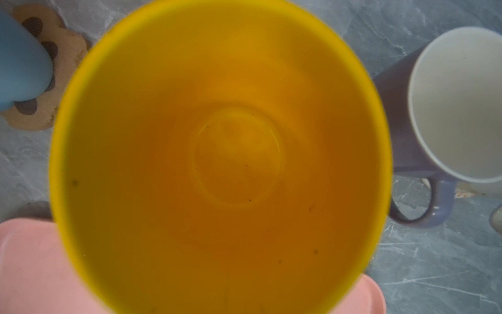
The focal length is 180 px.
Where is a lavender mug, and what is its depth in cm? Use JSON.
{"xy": [440, 90], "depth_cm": 14.5}
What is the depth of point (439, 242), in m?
0.195
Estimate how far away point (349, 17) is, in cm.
20.3
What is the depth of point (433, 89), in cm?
14.8
